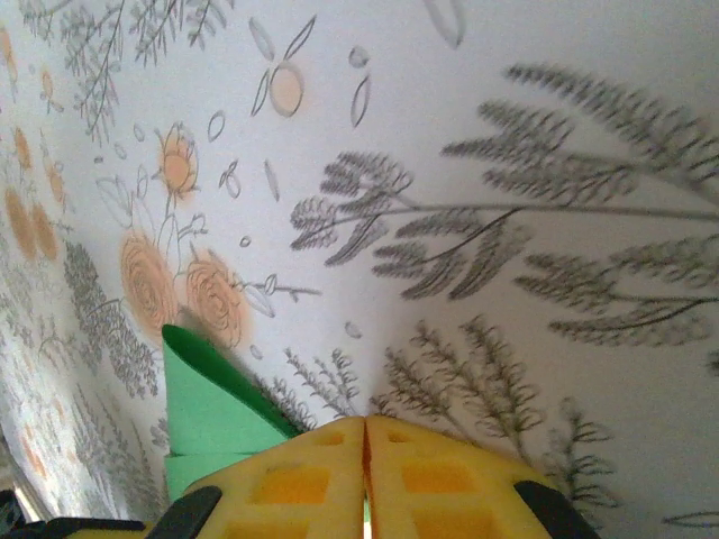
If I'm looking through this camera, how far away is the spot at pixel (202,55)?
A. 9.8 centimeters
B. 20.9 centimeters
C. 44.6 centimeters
A
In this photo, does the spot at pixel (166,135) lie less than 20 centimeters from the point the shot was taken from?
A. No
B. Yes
B
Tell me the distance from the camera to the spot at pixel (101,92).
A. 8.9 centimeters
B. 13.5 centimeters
B
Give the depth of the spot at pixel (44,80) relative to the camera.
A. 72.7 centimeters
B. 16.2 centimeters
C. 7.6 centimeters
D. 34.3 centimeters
B
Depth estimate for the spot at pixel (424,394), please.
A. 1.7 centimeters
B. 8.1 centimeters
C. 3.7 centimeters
B
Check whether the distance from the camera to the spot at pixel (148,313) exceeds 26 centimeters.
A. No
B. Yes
A
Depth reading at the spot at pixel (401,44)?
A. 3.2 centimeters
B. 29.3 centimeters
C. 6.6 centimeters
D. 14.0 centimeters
C
